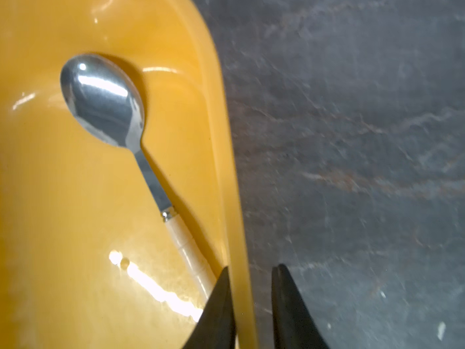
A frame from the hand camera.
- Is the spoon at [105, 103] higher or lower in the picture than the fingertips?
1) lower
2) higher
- 2
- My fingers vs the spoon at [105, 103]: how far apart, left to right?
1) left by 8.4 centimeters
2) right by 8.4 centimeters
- 1
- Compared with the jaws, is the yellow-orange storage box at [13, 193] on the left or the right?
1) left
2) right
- 1
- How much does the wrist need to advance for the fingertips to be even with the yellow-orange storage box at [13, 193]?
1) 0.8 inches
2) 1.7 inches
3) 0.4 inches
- 2
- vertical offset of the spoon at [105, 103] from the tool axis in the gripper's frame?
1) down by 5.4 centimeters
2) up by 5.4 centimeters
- 2
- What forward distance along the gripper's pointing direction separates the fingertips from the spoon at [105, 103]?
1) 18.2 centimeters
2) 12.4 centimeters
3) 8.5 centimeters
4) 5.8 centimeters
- 4
